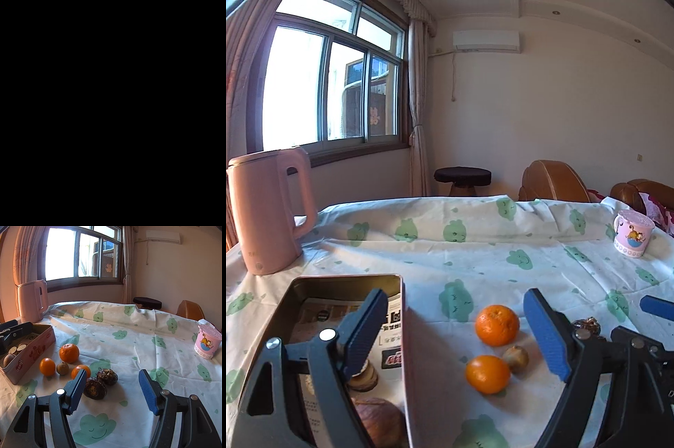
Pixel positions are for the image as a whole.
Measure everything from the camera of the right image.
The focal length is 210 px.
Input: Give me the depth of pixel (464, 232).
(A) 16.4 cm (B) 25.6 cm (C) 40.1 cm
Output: (C) 40.1 cm
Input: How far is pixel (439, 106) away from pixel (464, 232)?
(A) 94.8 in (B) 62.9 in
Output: (A) 94.8 in
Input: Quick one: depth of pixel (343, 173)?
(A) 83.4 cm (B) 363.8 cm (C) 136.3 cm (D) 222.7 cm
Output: (C) 136.3 cm
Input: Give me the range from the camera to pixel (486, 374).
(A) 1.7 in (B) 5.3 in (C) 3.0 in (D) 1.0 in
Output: (B) 5.3 in
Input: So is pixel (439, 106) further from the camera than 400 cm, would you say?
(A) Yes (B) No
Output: (B) No
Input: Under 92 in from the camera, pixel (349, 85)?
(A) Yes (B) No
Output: (A) Yes
